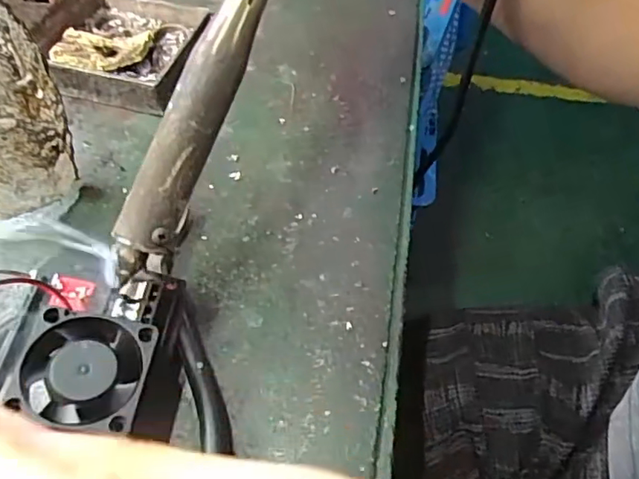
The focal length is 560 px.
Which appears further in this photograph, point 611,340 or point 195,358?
point 611,340

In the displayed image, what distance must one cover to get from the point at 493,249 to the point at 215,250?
104.5 centimetres

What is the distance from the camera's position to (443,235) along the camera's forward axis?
121.3cm

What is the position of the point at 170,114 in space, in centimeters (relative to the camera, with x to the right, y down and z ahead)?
(-5.2, -4.4, 19.9)

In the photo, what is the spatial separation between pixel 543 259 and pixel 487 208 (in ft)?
0.543

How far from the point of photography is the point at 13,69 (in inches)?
8.72

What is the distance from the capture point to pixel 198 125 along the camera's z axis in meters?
0.199

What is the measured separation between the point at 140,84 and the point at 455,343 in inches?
9.93

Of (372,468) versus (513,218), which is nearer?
(372,468)

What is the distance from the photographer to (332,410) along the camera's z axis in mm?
223

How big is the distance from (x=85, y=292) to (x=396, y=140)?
17.8cm

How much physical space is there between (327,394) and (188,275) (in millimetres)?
84

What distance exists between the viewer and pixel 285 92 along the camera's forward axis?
1.092 feet

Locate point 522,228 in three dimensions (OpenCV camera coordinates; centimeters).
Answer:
(44.6, -2.4, 120.3)

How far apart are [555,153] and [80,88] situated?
106.1 centimetres

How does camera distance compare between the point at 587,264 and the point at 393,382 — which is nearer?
the point at 393,382

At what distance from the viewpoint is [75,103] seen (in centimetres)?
31.9

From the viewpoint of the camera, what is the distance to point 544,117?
1128 mm

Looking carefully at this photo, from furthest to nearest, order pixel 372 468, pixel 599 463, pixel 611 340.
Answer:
pixel 611 340 → pixel 599 463 → pixel 372 468

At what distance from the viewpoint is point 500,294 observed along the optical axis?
1.206 metres

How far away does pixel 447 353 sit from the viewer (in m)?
0.369

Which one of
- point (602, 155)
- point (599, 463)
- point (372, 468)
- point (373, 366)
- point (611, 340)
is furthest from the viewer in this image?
point (602, 155)

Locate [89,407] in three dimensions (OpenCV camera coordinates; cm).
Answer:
(-7.6, 5.6, 18.9)
